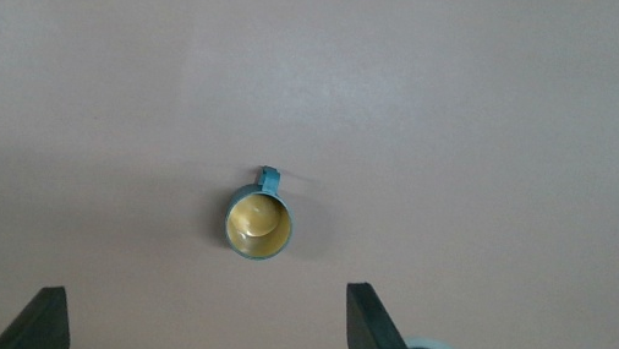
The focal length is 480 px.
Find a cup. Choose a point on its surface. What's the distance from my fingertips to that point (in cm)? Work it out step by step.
Where the fingertips would meet: pixel (210, 290), depth ≈ 16.4 cm
Cup: pixel (259, 224), depth ≈ 65.4 cm
Ahead = object depth − fingertip depth = 65.4 − 16.4 = 49.0 cm
Right of the fingertips ≈ 3.6 cm
Down from the fingertips ≈ 8.7 cm
Straight-line distance = √(ahead² + right² + down²) = √(49.0² + 3.6² + 8.7²) = 49.9 cm
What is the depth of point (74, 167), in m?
0.664
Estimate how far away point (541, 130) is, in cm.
66.0
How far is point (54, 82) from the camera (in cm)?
66.4
